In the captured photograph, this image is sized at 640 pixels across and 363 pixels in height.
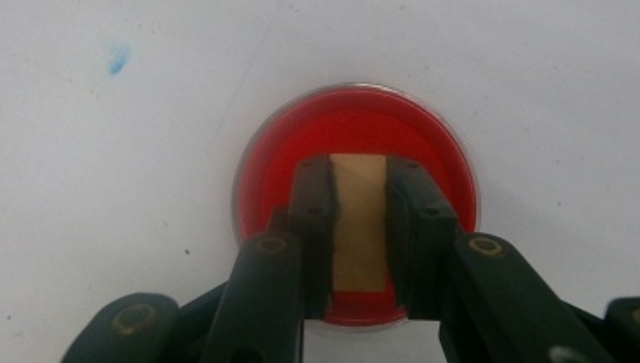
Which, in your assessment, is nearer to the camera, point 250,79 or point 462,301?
point 462,301

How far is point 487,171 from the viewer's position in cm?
13.6

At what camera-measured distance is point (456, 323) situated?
7.1 cm

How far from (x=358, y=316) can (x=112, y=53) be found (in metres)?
0.128

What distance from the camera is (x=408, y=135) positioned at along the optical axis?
0.406 feet

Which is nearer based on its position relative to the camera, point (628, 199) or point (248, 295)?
point (248, 295)

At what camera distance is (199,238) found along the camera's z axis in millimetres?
135

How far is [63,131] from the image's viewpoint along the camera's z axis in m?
0.139

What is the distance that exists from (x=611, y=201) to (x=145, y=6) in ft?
0.611

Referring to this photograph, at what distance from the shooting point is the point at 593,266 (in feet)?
0.436

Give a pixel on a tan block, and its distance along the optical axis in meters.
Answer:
[358, 222], 0.095 meters

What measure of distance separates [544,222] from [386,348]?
0.236 ft

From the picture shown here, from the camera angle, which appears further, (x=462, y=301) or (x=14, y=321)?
(x=14, y=321)

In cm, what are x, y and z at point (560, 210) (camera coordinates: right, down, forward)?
(8.7, 1.0, 13.4)

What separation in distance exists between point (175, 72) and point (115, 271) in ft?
0.244

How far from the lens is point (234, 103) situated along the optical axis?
5.46 inches

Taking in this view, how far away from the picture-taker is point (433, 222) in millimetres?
75

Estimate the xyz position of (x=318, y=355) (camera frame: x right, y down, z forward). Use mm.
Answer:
(-1, 60, 131)
